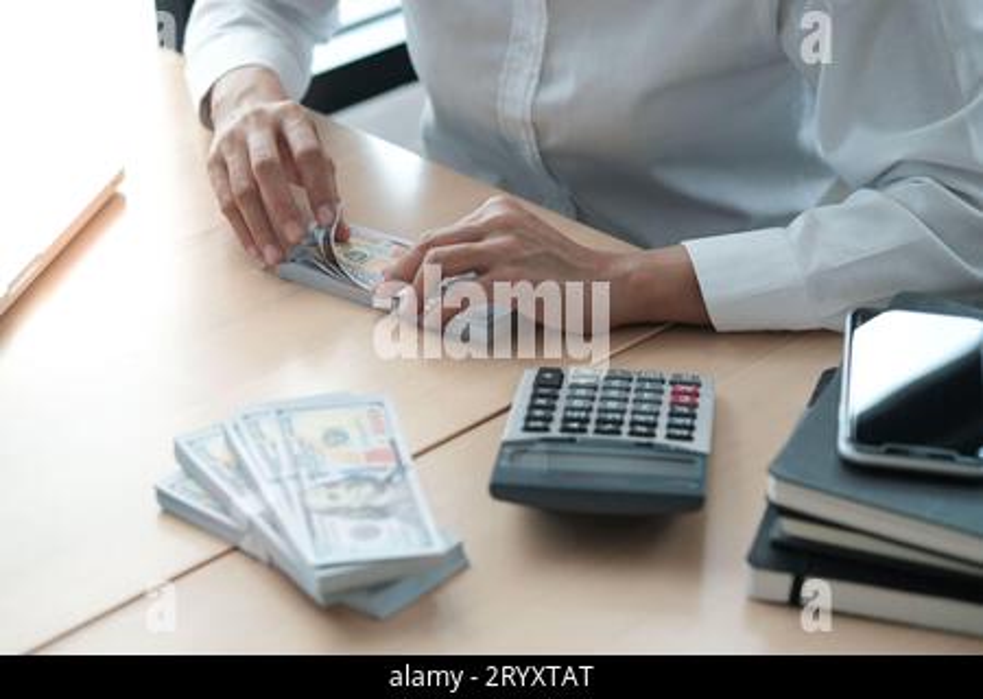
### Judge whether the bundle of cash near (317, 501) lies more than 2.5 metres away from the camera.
no

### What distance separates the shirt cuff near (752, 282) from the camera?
roughly 1.35 metres

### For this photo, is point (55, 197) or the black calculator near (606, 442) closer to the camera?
the black calculator near (606, 442)

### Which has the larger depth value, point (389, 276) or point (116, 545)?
point (389, 276)

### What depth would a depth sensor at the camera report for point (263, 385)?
roughly 1.31 metres

